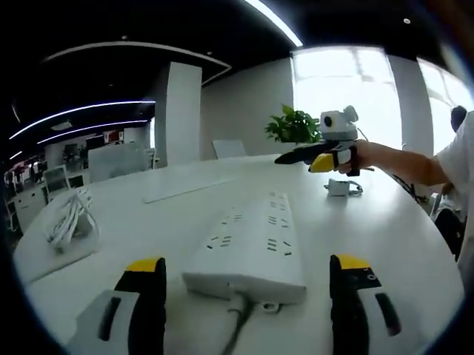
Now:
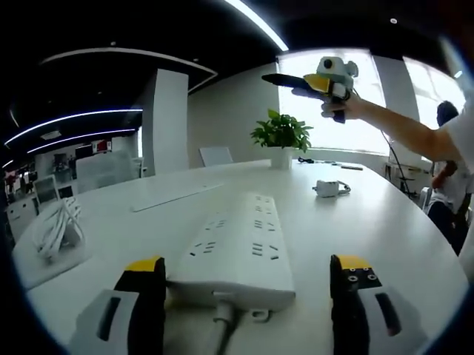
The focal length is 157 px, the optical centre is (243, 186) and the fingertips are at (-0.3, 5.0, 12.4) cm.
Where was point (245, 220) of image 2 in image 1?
[260, 216]
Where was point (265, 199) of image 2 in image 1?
[279, 195]
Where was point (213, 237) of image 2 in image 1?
[229, 231]
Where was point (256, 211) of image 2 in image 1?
[270, 207]
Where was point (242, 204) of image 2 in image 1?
[256, 199]
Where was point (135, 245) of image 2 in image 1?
[148, 238]
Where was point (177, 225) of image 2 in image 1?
[191, 218]
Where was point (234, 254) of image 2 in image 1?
[250, 248]
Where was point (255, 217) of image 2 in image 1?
[270, 213]
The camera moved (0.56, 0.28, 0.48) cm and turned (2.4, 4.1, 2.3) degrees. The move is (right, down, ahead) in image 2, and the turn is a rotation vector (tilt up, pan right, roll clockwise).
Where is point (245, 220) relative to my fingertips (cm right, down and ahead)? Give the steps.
Match in image 1: (260, 216)
Lens distortion: small
Corrected for the turn = (260, 216) rotated by (-2.4, -4.1, -2.3) degrees = (250, 222)
Parallax in x = 250 − 245 = 5 px, too small to triangulate
Depth ≈ 16.3 cm
Right of the camera = (x − centre x) × depth ÷ focal length = (245 − 243) × 16.3 ÷ 157 = 0.2 cm
Down from the camera = (y − centre y) × depth ÷ focal length = (220 − 186) × 16.3 ÷ 157 = 3.5 cm
Offset = (right, down, depth) − fingertips = (0.2, 3.5, 16.3) − (-0.3, 5.0, 12.4) = (0.5, -1.5, 3.9) cm
Would closing now pinch that exact spot? no
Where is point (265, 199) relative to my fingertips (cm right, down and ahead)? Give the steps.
Match in image 1: (279, 195)
Lens distortion: small
Corrected for the turn = (279, 195) rotated by (-2.4, -4.1, -2.3) degrees = (268, 200)
Parallax in x = 268 − 265 = 3 px, too small to triangulate
Depth ≈ 24.9 cm
Right of the camera = (x − centre x) × depth ÷ focal length = (265 − 243) × 24.9 ÷ 157 = 3.5 cm
Down from the camera = (y − centre y) × depth ÷ focal length = (199 − 186) × 24.9 ÷ 157 = 2.1 cm
Offset = (right, down, depth) − fingertips = (3.5, 2.1, 24.9) − (-0.3, 5.0, 12.4) = (3.8, -2.9, 12.5) cm
Would closing now pinch that exact spot? no
